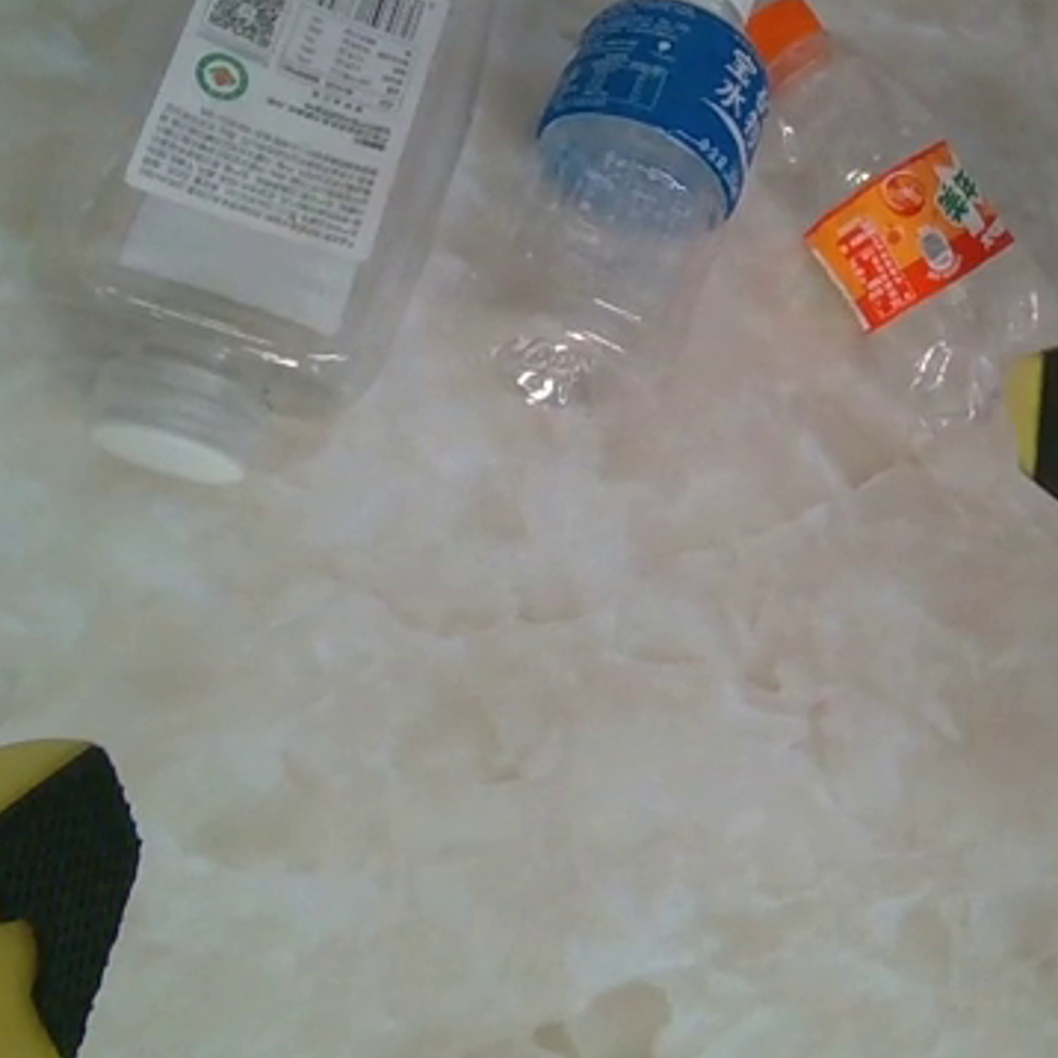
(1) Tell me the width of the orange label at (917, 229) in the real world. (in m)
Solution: Roughly 0.054 m
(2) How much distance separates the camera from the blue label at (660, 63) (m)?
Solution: Roughly 0.337 m
